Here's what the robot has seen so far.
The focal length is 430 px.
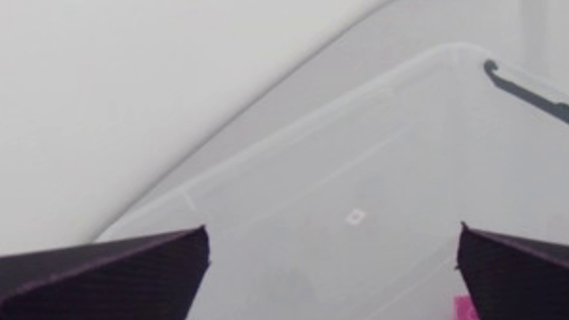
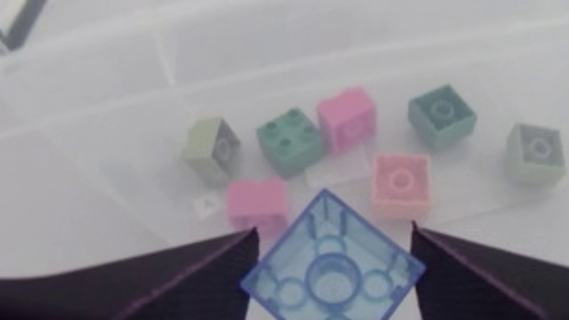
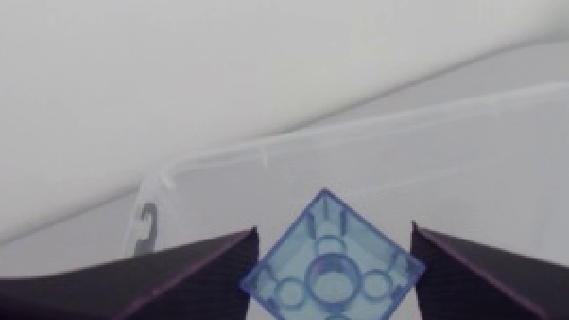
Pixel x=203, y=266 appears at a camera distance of 7.4 cm.
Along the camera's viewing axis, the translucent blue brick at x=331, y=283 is 9.3 cm out.
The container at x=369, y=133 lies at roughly 24.2 cm from the camera.
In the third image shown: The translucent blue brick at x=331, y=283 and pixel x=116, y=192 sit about 51.5 cm from each other.
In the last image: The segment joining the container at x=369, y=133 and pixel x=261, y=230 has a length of 8.8 cm.
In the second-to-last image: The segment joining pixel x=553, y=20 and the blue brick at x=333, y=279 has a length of 8.1 cm.
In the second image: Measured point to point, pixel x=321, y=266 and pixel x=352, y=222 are 1.2 cm apart.
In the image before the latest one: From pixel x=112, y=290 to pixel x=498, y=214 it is 23.0 cm.
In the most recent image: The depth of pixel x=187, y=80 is 51.7 cm.
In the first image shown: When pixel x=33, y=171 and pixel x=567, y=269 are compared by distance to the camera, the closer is pixel x=567, y=269.
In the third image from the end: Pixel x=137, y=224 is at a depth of 23.8 cm.
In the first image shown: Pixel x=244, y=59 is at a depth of 62.1 cm.
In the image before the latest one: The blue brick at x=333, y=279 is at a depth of 9.3 cm.
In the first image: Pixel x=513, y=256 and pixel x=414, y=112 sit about 21.6 cm from each other.
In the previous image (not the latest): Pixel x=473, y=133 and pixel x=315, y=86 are 7.2 cm apart.
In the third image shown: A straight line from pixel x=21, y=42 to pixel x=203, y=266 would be 46.6 cm long.
